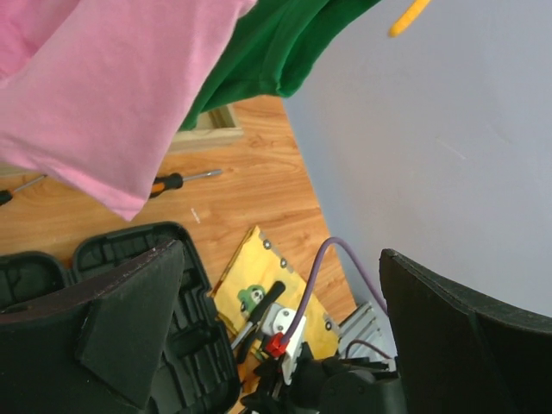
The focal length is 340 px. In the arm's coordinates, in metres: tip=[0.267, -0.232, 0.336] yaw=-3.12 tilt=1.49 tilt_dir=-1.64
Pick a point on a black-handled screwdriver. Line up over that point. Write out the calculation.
Black-handled screwdriver: at (173, 181)
Where the gripper would land: (45, 343)
Gap right in the picture: about 0.077 m
Gap up in the picture: about 0.236 m
Picture right, in the arm's axes = (cos(yaw), sin(yaw)) = (cos(-3.12), sin(-3.12)) = (-1.000, -0.022)
Picture up, in the arm's axes = (-sin(yaw), cos(yaw)) = (0.022, -1.000)
Move = gap right * picture right + gap up * picture up = 0.077 * (-1.000, -0.022) + 0.236 * (0.022, -1.000) = (-0.072, -0.238) m
Target = tip + move = (0.267, -0.232) + (-0.072, -0.238) = (0.195, -0.470) m
Length of the move = sqrt((-0.072)^2 + (-0.238)^2) = 0.249 m
Already lined up (within 0.02 m)? 0.249 >= 0.02, so no
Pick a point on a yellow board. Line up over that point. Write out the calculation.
Yellow board: at (257, 265)
Where the gripper would land: (45, 343)
Gap right in the picture: about 0.271 m
Gap up in the picture: about 0.175 m
Picture right, in the arm's axes = (cos(yaw), sin(yaw)) = (cos(-3.12), sin(-3.12)) = (-1.000, -0.022)
Picture up, in the arm's axes = (-sin(yaw), cos(yaw)) = (0.022, -1.000)
Move = gap right * picture right + gap up * picture up = 0.271 * (-1.000, -0.022) + 0.175 * (0.022, -1.000) = (-0.267, -0.181) m
Target = tip + move = (0.267, -0.232) + (-0.267, -0.181) = (0.000, -0.413) m
Length of the move = sqrt((-0.267)^2 + (-0.181)^2) = 0.323 m
Already lined up (within 0.02 m)? 0.323 >= 0.02, so no
